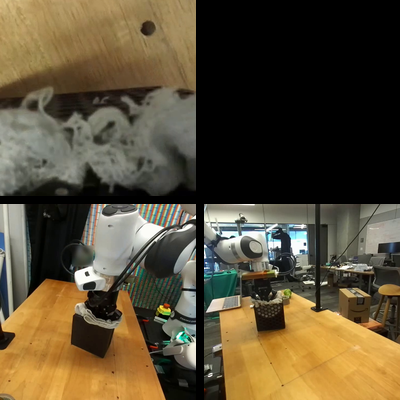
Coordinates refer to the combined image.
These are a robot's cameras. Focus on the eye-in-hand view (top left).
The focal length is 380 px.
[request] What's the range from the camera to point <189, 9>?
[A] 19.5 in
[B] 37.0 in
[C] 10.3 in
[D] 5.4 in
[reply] C
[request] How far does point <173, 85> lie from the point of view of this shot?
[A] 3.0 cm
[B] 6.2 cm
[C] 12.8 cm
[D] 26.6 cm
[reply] D
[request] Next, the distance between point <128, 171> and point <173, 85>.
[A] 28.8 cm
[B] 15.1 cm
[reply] B
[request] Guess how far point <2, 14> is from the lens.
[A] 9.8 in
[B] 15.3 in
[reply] A
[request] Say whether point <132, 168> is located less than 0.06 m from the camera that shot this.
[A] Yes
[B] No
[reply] B
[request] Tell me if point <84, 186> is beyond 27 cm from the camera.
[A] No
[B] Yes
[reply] A
